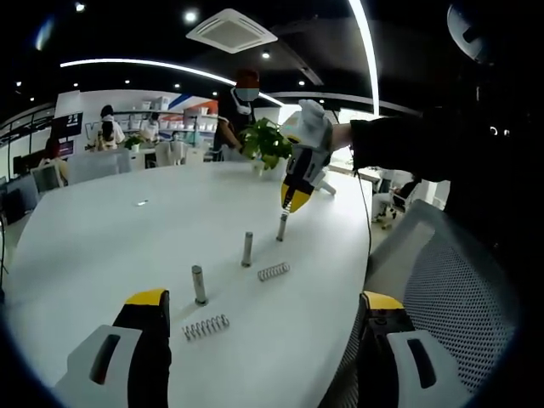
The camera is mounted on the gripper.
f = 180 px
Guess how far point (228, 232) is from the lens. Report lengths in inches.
~14.8 inches
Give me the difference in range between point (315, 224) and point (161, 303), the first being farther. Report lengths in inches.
~15.6 inches
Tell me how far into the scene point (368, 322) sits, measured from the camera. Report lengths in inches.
~2.6 inches
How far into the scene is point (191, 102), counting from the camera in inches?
~150.9 inches
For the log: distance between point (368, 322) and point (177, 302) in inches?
~8.4 inches
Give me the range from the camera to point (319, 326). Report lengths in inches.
~7.2 inches
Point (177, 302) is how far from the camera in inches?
~7.3 inches
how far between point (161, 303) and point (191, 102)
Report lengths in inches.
~203.3 inches
